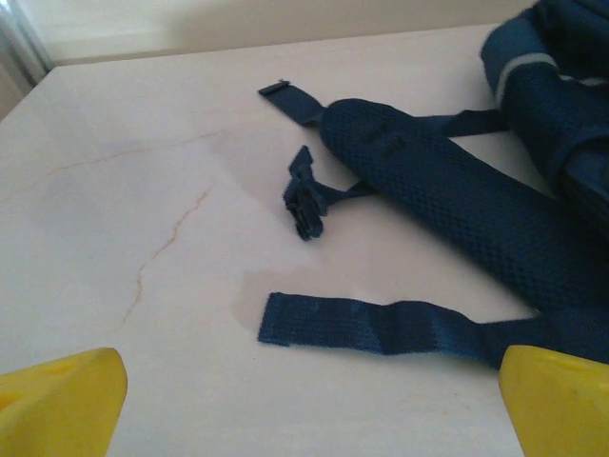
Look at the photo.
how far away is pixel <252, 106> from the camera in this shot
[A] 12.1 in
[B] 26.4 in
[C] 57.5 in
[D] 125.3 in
A
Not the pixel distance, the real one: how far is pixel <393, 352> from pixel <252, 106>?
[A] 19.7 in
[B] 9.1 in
B
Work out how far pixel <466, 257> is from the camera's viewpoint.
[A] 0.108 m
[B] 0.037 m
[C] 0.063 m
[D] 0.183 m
D
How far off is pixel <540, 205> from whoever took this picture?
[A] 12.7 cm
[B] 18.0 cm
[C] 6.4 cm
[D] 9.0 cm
B
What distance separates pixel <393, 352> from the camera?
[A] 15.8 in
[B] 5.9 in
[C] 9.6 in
B
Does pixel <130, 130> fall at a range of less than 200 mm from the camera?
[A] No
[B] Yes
A
